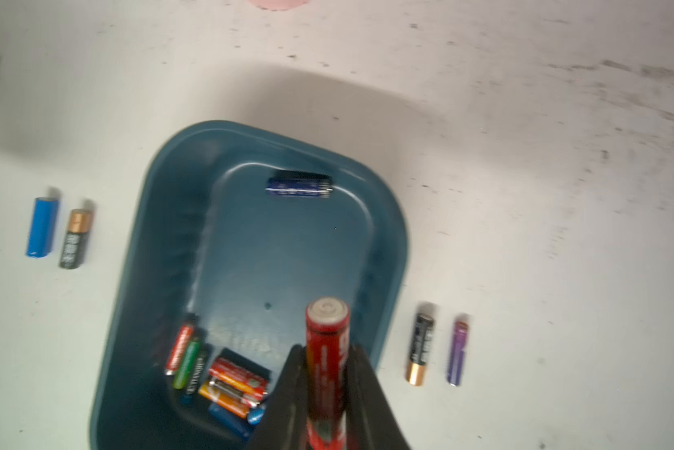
<question>fingertips to the red battery @ (325, 311) under 2 inches? Write 1 for yes and 0 for no.</question>
<answer>1</answer>
<question>With respect to the gripper, is the black-and-orange battery @ (81, 217) located on the left or on the right?</question>
<answer>Left.</answer>
<question>alignment move for the orange battery @ (209, 392)? Give it in inches.</question>
<answer>3.6 inches to the left, 5.5 inches down.</answer>
<question>Which direction, left or right, aligns the end effector with the purple battery @ (462, 328)?</question>
<answer>Right.</answer>
<question>Estimate how much forward motion is left before the fingertips draw even with the black-and-orange battery @ (81, 217). Give it in inches.</question>
<answer>Roughly 5.6 inches.</answer>
<question>Distance the end effector must still advance to come level with the orange battery @ (209, 392)? Give it in inches.</question>
<answer>Roughly 2.8 inches.</answer>
